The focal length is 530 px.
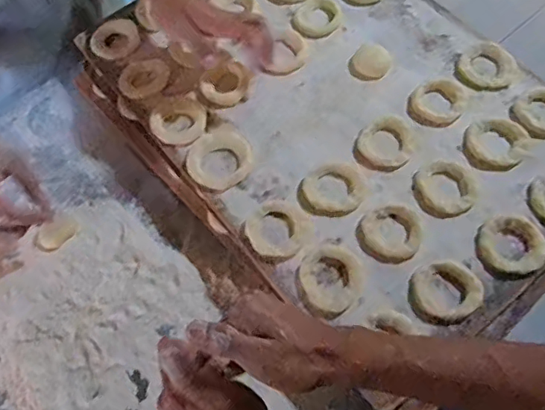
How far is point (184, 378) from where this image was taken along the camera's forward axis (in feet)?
1.320

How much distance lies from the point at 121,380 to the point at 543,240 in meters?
0.463

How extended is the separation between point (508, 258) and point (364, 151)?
18.5 cm

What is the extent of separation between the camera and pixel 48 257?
0.615 metres

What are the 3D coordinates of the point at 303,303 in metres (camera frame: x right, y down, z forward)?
(0.031, 0.098, 0.547)

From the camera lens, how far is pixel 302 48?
0.676 meters

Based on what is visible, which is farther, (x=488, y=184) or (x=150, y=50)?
(x=150, y=50)

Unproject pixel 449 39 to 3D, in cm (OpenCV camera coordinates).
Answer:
(22.8, -21.5, 68.4)

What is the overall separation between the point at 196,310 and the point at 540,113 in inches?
18.16

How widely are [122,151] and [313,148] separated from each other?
24.9 cm

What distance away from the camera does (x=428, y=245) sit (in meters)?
0.571

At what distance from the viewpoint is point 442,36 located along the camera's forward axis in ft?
2.255

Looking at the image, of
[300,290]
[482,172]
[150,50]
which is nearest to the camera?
[300,290]

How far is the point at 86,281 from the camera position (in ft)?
1.967

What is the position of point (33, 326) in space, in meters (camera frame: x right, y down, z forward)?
(-0.260, 0.131, 0.570)

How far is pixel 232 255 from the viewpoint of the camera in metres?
0.617

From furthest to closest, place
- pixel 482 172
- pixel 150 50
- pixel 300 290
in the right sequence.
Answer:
pixel 150 50
pixel 482 172
pixel 300 290

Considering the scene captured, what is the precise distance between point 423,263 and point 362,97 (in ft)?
0.700

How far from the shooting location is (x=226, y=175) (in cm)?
60.1

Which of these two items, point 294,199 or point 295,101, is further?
point 295,101

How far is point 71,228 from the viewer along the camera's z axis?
63.6 cm

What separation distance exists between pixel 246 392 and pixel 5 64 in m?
0.583

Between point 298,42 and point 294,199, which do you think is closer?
point 294,199
